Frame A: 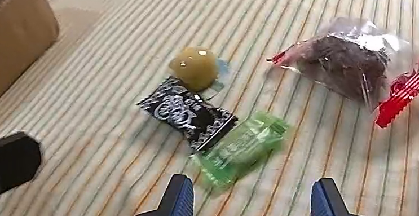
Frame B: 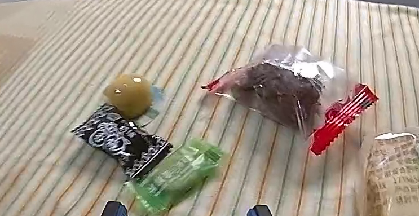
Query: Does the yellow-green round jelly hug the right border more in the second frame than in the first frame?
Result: no
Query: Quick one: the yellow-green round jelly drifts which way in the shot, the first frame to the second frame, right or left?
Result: left
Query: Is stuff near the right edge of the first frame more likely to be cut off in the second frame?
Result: no
